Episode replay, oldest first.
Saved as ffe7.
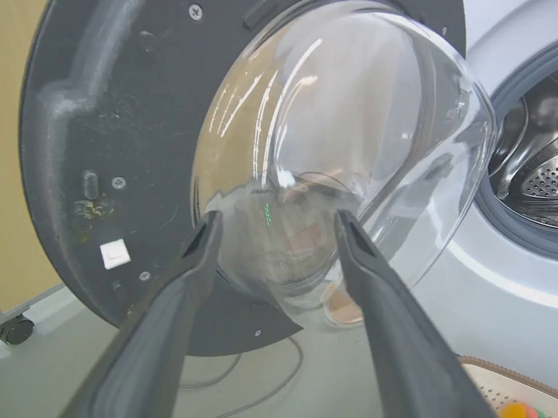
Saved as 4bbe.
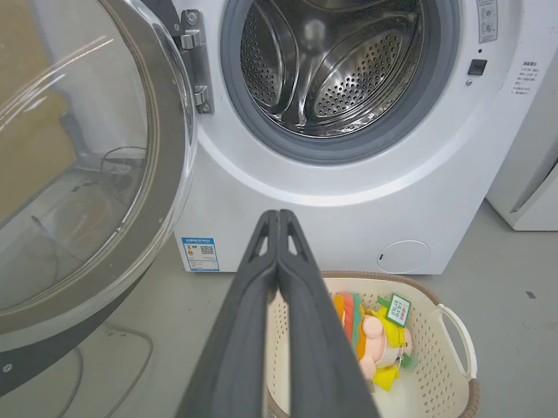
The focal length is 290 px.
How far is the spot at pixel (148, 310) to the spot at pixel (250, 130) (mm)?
approx. 467mm
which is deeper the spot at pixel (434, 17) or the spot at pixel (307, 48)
the spot at pixel (307, 48)
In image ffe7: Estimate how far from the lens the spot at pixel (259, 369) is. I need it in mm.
approx. 618mm
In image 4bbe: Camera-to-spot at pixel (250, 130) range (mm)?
approx. 480mm
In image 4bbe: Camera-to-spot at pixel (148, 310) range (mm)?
approx. 646mm
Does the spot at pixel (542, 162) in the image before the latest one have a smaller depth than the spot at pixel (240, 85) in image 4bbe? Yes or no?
no
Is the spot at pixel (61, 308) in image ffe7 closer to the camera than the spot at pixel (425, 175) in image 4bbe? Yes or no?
no
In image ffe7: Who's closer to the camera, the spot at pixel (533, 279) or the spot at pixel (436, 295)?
the spot at pixel (533, 279)
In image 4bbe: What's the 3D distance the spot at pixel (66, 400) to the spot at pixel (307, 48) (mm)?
approx. 918mm
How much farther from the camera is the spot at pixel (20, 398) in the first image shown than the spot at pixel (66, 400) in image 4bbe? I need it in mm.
90mm
